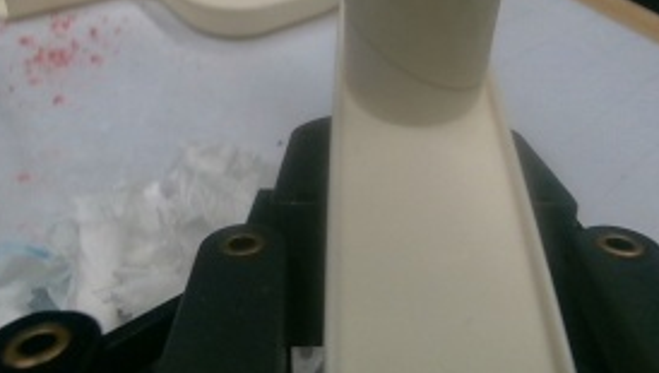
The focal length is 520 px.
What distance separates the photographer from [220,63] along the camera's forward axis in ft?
0.852

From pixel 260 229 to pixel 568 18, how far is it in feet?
1.119

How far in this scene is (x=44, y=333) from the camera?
0.064 m

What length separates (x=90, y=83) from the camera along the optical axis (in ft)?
0.782

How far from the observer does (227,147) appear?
22.0cm

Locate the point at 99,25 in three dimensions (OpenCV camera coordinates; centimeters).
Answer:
(-11.8, -8.3, 26.9)

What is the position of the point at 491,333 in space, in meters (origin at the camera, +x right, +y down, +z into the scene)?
(0.021, 0.019, 0.067)

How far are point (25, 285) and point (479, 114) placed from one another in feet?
0.496

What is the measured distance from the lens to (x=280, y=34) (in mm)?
283

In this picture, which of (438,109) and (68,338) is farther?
(438,109)

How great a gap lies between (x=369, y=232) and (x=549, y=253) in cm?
2.7

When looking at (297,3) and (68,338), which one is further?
(297,3)

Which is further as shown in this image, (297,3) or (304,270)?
(297,3)

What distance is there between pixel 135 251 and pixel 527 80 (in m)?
0.219

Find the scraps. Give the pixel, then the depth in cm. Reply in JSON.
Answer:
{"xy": [152, 220], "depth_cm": 19.1}

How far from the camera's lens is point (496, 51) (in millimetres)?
300

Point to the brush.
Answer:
(429, 39)

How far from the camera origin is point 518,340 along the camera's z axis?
6.6cm

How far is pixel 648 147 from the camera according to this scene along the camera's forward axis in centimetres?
25.6
